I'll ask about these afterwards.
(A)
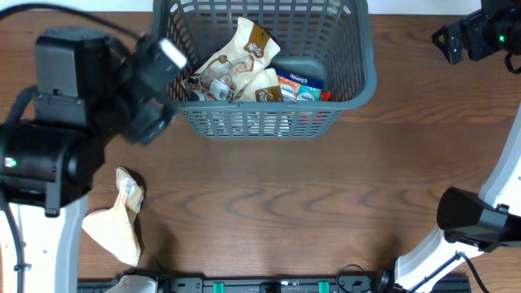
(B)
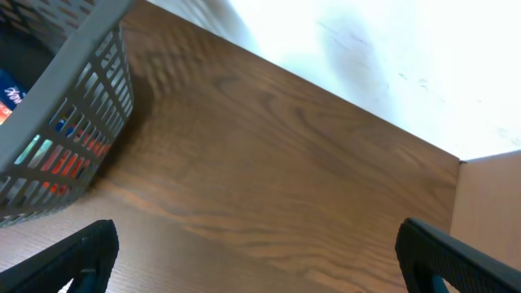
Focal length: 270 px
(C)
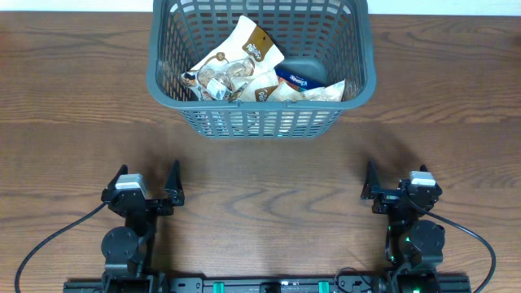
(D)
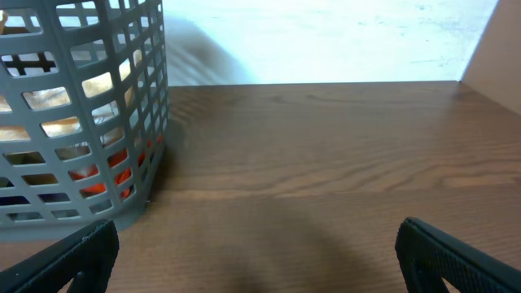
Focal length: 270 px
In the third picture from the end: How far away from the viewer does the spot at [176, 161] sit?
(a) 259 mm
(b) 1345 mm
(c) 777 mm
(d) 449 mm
(d) 449 mm
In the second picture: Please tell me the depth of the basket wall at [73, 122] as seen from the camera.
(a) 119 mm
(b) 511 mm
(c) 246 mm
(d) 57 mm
(c) 246 mm
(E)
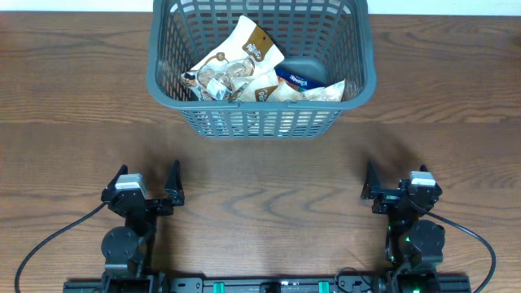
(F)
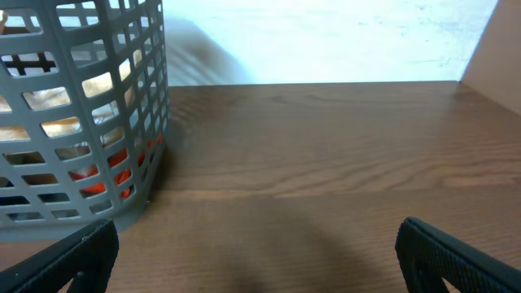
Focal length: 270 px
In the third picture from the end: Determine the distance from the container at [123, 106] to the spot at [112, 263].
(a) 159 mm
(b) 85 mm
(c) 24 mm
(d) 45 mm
(a) 159 mm
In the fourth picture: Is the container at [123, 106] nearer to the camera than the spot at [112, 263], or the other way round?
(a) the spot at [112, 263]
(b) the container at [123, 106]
(a) the spot at [112, 263]
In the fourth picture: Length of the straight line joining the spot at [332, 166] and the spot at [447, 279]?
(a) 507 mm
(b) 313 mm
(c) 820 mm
(b) 313 mm
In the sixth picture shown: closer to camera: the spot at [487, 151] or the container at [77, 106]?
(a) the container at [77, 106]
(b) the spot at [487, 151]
(a) the container at [77, 106]
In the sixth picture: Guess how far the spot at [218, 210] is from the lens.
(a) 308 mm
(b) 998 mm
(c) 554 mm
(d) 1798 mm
(a) 308 mm
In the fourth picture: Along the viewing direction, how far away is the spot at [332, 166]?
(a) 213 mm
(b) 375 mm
(b) 375 mm
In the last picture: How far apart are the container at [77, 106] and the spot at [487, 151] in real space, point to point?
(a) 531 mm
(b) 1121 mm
(a) 531 mm
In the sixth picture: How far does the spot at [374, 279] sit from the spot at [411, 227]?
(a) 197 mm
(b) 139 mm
(a) 197 mm
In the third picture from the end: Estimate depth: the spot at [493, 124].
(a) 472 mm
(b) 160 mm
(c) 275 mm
(a) 472 mm
